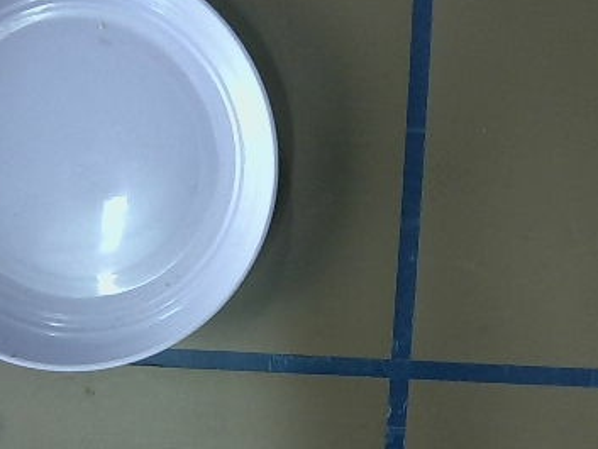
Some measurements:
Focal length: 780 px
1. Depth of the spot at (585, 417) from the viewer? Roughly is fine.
Approximately 41 cm.
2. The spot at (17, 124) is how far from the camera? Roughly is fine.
That's 39 cm.
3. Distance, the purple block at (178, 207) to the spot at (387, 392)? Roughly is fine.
There isn't a purple block in this view.
